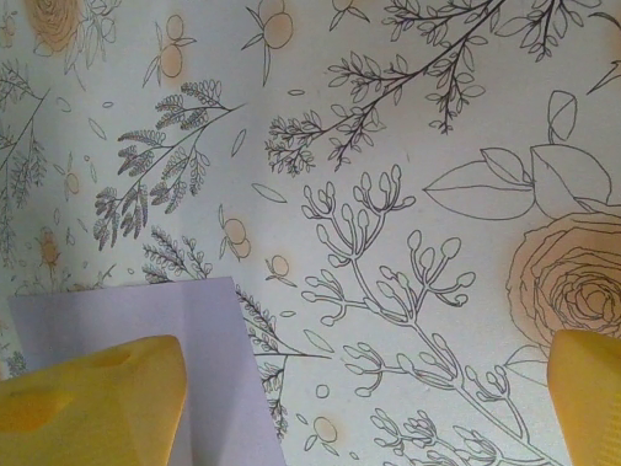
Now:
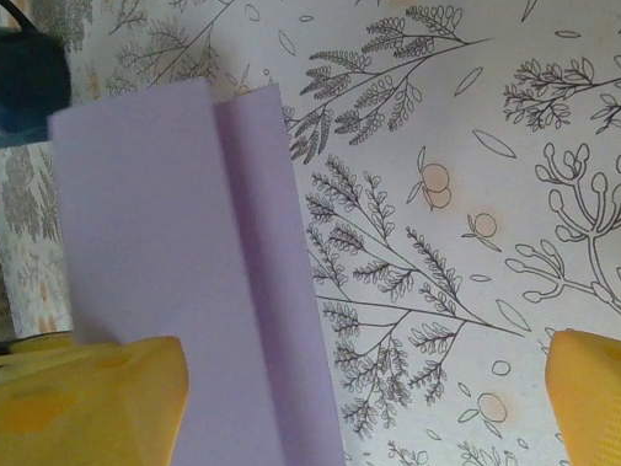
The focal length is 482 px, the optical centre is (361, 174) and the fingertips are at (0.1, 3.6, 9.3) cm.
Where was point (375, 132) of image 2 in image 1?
[182, 198]
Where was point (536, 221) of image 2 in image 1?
[314, 254]
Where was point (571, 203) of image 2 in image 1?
[333, 233]
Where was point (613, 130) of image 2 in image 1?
[344, 167]
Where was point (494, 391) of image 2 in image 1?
[323, 414]
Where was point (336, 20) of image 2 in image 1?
[131, 103]
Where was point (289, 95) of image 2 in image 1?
[109, 176]
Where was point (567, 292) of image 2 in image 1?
[349, 310]
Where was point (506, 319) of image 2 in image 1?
[314, 345]
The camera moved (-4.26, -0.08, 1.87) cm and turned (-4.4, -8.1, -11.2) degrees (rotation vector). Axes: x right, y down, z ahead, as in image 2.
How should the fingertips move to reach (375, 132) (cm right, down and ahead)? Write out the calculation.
In image 1: (182, 198)
Lens distortion: small
Without the rotation = (182, 198) rotated by (4.4, 8.1, 11.2) degrees = (258, 134)
Disparity in x = 258 - 375 = -117 px
Pixels from centre = 258 - 361 = -103 px
Depth = (focal length × move right - pixels from centre × move ahead) / disparity = (482 × (-4.26) - (-103) × 1.87) / (-117) = (-2053.32 - (-192.61)) / (-117) = -1860.71 / (-117) = 15.9 cm
Right of the camera = (x - centre x) × depth / focal length = (375 - 361) × 15.9 / 482 = 0.5 cm
Down from the camera = (y - centre y) × depth / focal length = (132 - 174) × 15.9 / 482 = -1.4 cm
From the fingertips = (right, down, depth) - fingertips = (0.5, -1.4, 15.9) - (0.1, 3.6, 9.3) = (0.4, -5.0, 6.6) cm
Between the fingers? no
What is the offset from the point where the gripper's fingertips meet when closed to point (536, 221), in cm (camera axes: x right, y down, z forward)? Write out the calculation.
In image 1: (314, 254)
Lens distortion: small
Without the rotation = (314, 254) rotated by (4.4, 8.1, 11.2) degrees = (371, 212)
Disparity in x = 371 - 536 = -165 px
Pixels from centre = 371 - 361 = 10 px
Depth = (focal length × move right - pixels from centre × move ahead) / disparity = (482 × (-4.26) - 10 × 1.87) / (-165) = (-2053.32 - 18.7) / (-165) = -2072.02 / (-165) = 12.6 cm
Right of the camera = (x - centre x) × depth / focal length = (536 - 361) × 12.6 / 482 = 4.6 cm
Down from the camera = (y - centre y) × depth / focal length = (221 - 174) × 12.6 / 482 = 1.2 cm
From the fingertips = (right, down, depth) - fingertips = (4.6, 1.2, 12.6) - (0.1, 3.6, 9.3) = (4.5, -2.4, 3.3) cm
Between the fingers? no
